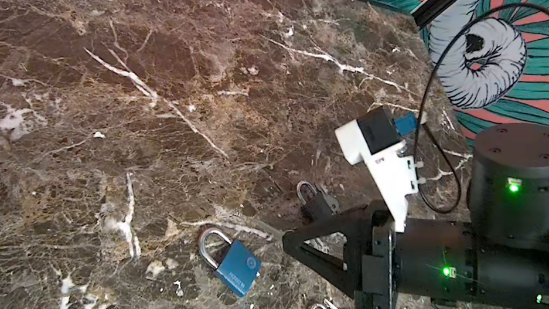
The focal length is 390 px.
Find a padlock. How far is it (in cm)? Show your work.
Location: (238, 270)
Endpoints: (202, 232), (252, 282)
Size in pixels = sqrt((252 - 202)^2 + (282 - 232)^2) = 71 px
Actual size ≈ 6.3 cm
Distance from the camera = focal length * actual size / size in pixels = 390 * 6.3 / 71 = 34.6 cm
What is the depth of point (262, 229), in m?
0.410
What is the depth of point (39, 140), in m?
0.325
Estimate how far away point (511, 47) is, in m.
0.745
